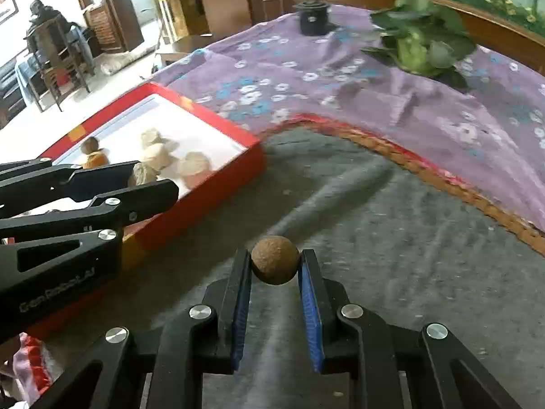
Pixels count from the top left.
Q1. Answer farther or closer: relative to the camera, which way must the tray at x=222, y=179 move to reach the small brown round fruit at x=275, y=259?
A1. closer

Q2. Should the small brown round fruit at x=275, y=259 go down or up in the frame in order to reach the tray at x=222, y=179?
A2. up

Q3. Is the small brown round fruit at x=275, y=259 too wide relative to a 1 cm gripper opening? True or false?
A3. true

